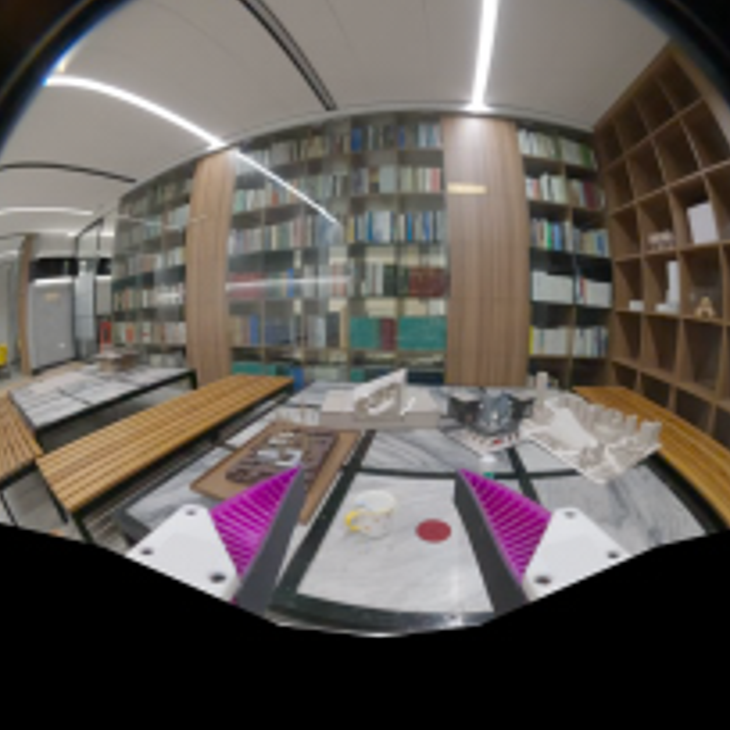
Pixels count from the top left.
**Can you tell me whether point x=449, y=506 or the table seen at x=381, y=545 is closer to the camera? Tell me briefly.**
The table seen at x=381, y=545 is closer.

**Can you see whether point x=588, y=431 or point x=431, y=381 is farther from the camera? Tell me briefly.**
I think point x=431, y=381.

**How much distance separates the camera from point x=212, y=216? Tell me briefly.**
Its depth is about 3.0 metres.

**Camera-wise, point x=495, y=191 or point x=463, y=449, which is closer? Tell me briefly.**
The nearer one is point x=463, y=449.

**i need the depth for point x=409, y=234
Tell me briefly.**
That's 2.6 metres.

**What's the 3D distance point x=409, y=234 to the table seen at x=381, y=545? Tell me briefly.**
The distance is about 2.6 metres.

